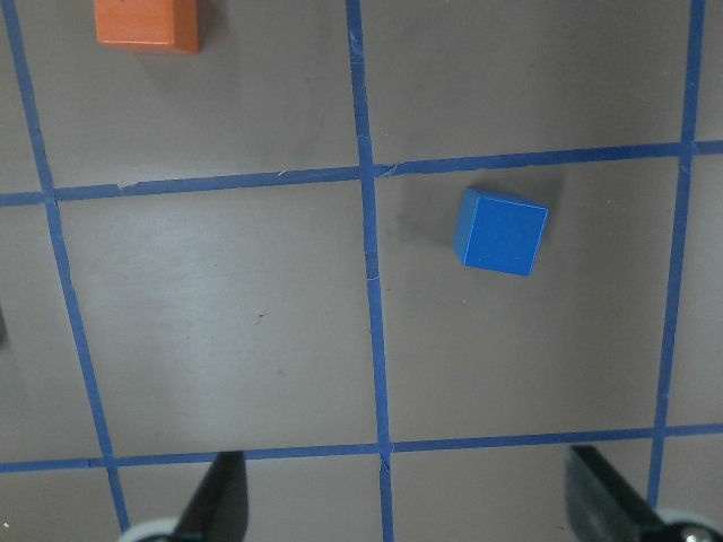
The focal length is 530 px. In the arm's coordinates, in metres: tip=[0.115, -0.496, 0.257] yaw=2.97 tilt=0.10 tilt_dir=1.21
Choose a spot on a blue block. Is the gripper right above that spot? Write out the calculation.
Blue block: pixel (501, 226)
Where the gripper would land: (385, 275)
Error right in the picture ≈ 0.078 m
Error up in the picture ≈ 0.044 m
Picture right, in the arm's axes = (cos(yaw), sin(yaw)) = (cos(2.97), sin(2.97)) = (-0.985, 0.171)
Picture up, in the arm's axes = (-sin(yaw), cos(yaw)) = (-0.171, -0.985)
Move = error right × picture right + error up × picture up = 0.078 × (-0.985, 0.171) + 0.044 × (-0.171, -0.985) = (-0.084, -0.030) m
Target = tip + move = (0.115, -0.496) + (-0.084, -0.030) = (0.031, -0.526) m
Length of the move = √((-0.084)² + (-0.030)²) = 0.089 m
Lined up (within 0.02 m)? 0.089 ≥ 0.02, so no
